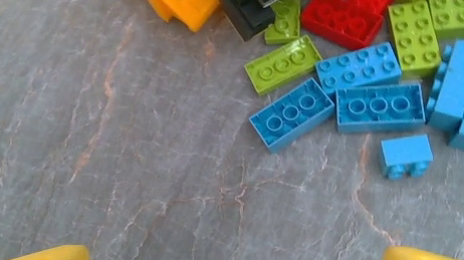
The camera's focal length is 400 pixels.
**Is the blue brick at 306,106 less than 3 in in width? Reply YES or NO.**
YES

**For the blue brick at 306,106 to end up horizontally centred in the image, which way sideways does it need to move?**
left

